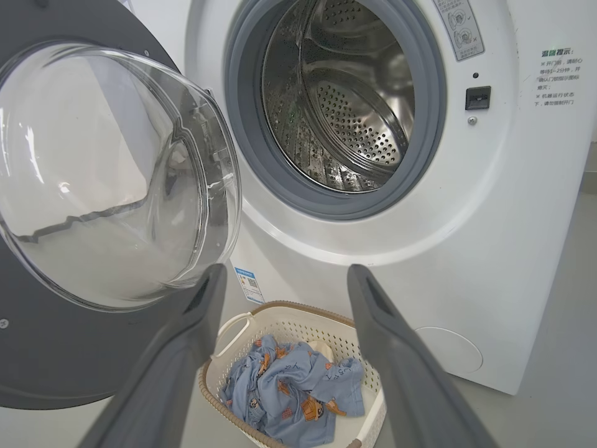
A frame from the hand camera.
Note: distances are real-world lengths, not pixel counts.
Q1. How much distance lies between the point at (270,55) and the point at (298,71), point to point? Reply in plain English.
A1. My estimate is 18.4 cm.

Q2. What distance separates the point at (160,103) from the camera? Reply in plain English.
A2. Estimated at 29.2 cm.

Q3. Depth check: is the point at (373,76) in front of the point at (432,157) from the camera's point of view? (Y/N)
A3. N

